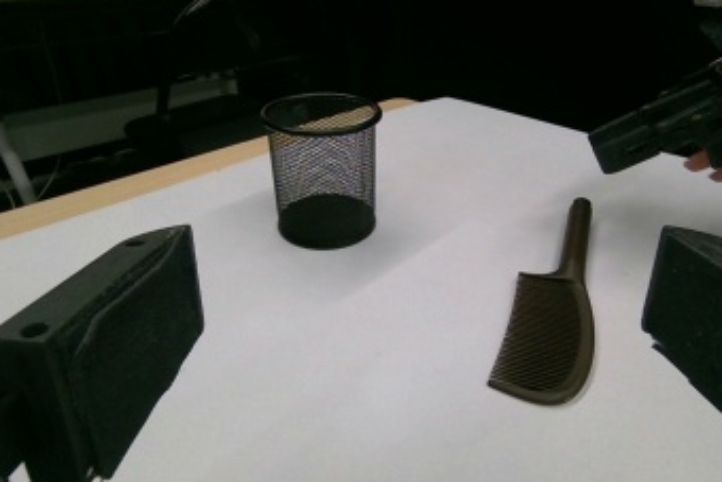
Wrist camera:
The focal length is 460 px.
Operator: Pushing the comb at (x=553, y=315) rightward: does that bring it nearer the image centre? Return JSON.
Robot: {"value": "no"}
Operator: To drag the comb at (x=553, y=315) toward the middle of the image, which side of it do you hold, left or right? Return JSON.
Robot: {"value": "left"}
